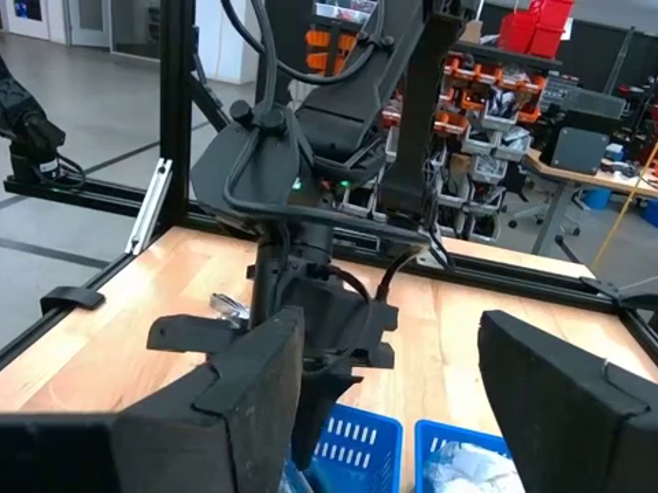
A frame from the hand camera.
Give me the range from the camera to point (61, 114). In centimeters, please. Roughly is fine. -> 377 cm.
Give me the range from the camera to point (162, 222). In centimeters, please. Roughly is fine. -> 69 cm.
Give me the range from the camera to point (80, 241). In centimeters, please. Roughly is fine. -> 224 cm.
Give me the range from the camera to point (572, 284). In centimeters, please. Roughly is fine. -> 71 cm.
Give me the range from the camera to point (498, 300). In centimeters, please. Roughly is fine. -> 66 cm.
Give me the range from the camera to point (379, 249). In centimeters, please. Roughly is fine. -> 70 cm.
